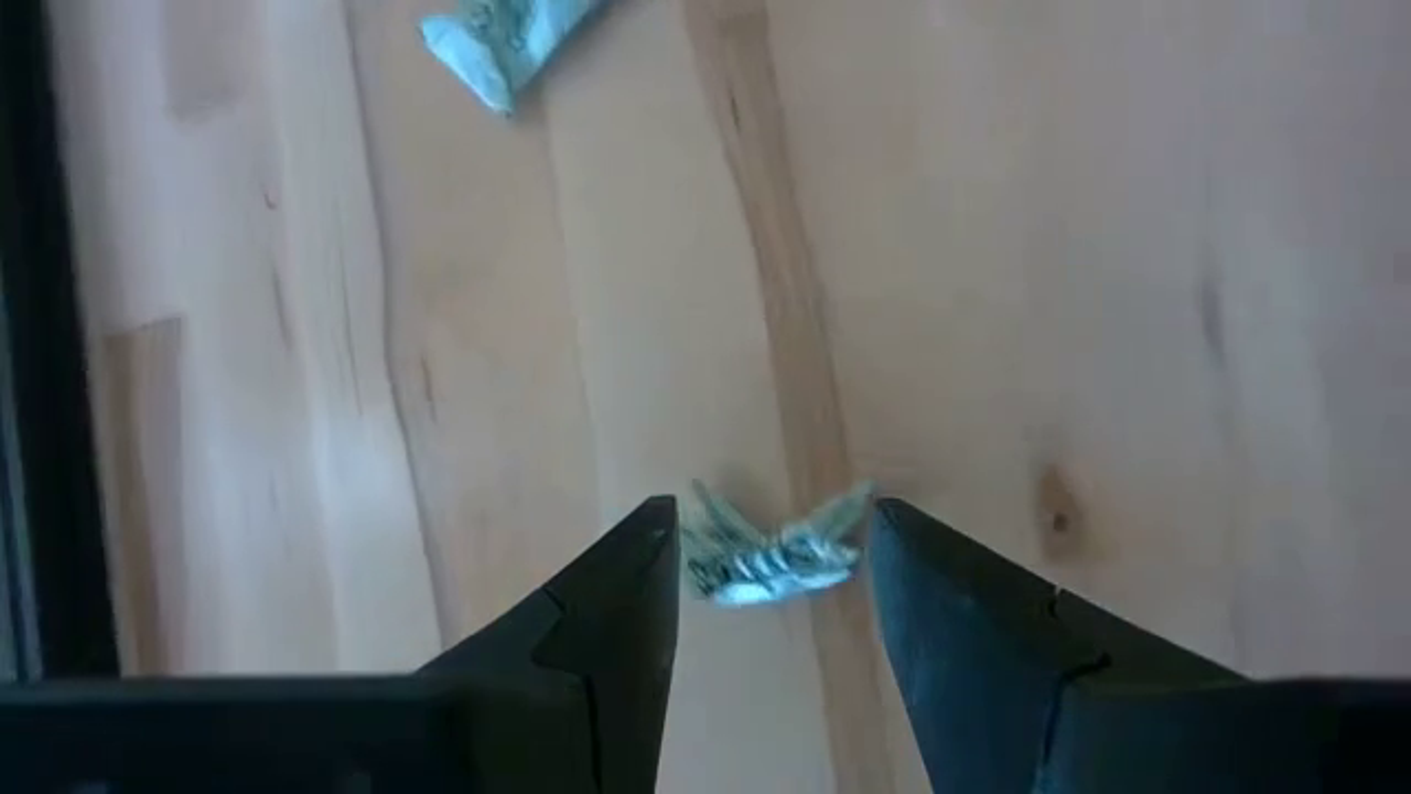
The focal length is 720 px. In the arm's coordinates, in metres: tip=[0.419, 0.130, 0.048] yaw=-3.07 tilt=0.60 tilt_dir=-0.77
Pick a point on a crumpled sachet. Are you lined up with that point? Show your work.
Crumpled sachet: at (768, 550)
Going straight down, the gripper lands at: (819, 518)
Offset right in the image ~ -0.009 m
Offset up in the image ~ -0.006 m
Image right, in the arm's axes = (cos(yaw), sin(yaw)) = (cos(-3.07), sin(-3.07)) = (-0.997, -0.072)
Image up, in the arm's axes = (-sin(yaw), cos(yaw)) = (0.072, -0.997)
Move = offset right * image right + offset up * image up = -0.009 * (-0.997, -0.072) + (-0.006) * (0.072, -0.997) = (0.009, 0.007) m
Target = tip + move = (0.419, 0.130) + (0.009, 0.007) = (0.428, 0.137) m
Length of the move = sqrt(0.009**2 + 0.007**2) = 0.011 m
Lined up (within 0.02 m)? 0.011 < 0.02, so yes
